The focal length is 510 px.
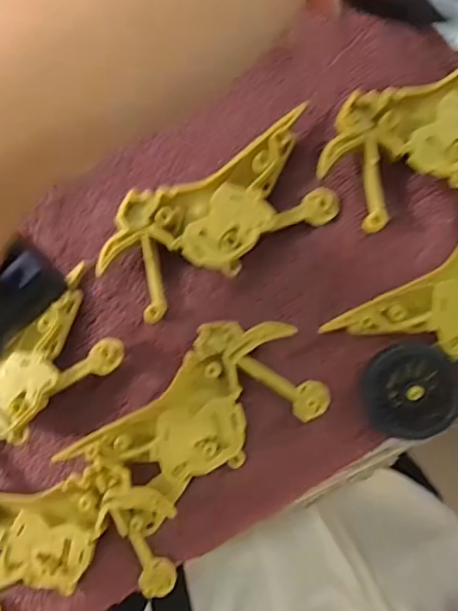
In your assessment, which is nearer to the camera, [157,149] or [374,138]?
[374,138]

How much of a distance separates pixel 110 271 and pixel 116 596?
0.449 ft

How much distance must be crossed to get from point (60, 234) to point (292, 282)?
0.106 m

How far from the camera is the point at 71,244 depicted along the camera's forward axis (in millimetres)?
231

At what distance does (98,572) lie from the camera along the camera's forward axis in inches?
8.31

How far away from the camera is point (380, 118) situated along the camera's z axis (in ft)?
0.672

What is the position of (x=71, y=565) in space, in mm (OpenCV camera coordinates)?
(-64, 105, 207)

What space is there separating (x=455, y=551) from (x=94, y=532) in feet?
0.847

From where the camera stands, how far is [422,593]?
1.047ft

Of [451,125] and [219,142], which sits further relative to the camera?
[219,142]

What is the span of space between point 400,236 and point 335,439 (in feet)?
0.287

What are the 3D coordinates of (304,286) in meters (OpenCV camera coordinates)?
(0.032, -0.008, 0.216)

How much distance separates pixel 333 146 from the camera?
0.662 ft

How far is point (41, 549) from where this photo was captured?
0.209 metres

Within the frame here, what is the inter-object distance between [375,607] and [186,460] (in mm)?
188

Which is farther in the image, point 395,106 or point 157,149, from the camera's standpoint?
point 157,149

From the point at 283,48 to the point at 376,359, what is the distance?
0.474 feet

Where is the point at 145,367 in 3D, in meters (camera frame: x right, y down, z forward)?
(-0.036, 0.027, 0.222)

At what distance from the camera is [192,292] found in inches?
8.78

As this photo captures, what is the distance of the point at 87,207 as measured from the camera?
0.763ft

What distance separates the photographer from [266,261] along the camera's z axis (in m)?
0.220
